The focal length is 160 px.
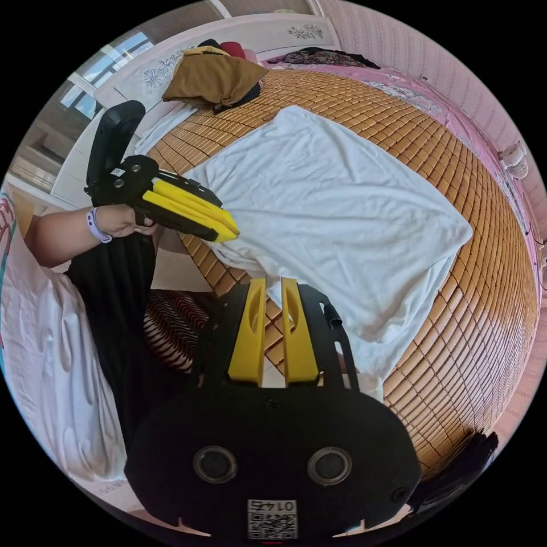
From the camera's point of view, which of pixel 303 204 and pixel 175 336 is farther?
pixel 175 336

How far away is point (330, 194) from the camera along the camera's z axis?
20.3 cm

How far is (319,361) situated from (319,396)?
0.058 feet

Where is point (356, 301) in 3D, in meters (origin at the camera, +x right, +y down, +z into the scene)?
(0.100, 0.028, 0.177)

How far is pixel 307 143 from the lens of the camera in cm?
22.3

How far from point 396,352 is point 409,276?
99 millimetres

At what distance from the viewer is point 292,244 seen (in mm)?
204

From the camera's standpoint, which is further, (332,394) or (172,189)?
(172,189)

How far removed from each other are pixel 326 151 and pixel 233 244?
22.5 centimetres

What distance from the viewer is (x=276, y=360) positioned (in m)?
0.192

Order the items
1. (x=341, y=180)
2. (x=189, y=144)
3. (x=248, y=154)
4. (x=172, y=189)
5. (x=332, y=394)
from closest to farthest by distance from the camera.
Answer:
(x=332, y=394), (x=172, y=189), (x=341, y=180), (x=248, y=154), (x=189, y=144)

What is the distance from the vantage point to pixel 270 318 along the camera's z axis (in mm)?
201

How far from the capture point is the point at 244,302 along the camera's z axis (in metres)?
0.092

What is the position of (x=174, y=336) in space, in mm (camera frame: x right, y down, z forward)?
(-201, 118, 276)

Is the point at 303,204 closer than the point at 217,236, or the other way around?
the point at 217,236

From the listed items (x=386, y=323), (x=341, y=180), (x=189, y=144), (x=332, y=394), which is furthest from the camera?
(x=189, y=144)

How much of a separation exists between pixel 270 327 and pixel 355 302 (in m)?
0.110

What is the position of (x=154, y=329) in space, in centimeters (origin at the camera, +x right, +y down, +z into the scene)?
(-24.1, 10.3, 26.1)

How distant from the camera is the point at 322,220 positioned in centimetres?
20.0

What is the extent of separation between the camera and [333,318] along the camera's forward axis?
0.079 m

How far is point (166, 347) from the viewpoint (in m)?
0.246

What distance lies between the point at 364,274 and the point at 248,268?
0.150 m

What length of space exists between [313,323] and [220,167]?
315 mm
